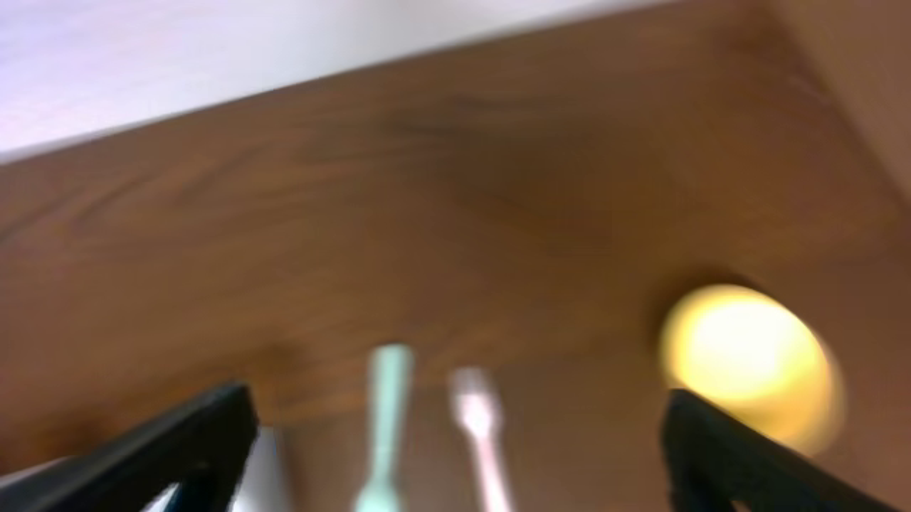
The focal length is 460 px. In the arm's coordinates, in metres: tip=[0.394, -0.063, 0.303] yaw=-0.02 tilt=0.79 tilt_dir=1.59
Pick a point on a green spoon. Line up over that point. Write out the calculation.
Green spoon: at (385, 414)
Going straight down, the gripper lands at: (465, 427)
Offset right in the image ≈ -0.069 m
Offset up in the image ≈ 0.010 m
Image right, in the arm's axes = (cos(yaw), sin(yaw)) = (cos(-0.02), sin(-0.02)) = (1.000, -0.020)
Image up, in the arm's axes = (-sin(yaw), cos(yaw)) = (0.020, 1.000)
Move = offset right × image right + offset up × image up = -0.069 × (1.000, -0.020) + 0.010 × (0.020, 1.000) = (-0.069, 0.011) m
New position = tip + move = (0.394, -0.063) + (-0.069, 0.011) = (0.325, -0.052) m
Distance to move = √((-0.069)² + 0.011²) = 0.070 m
Lined up already (within 0.02 m)? 0.070 ≥ 0.02, so no
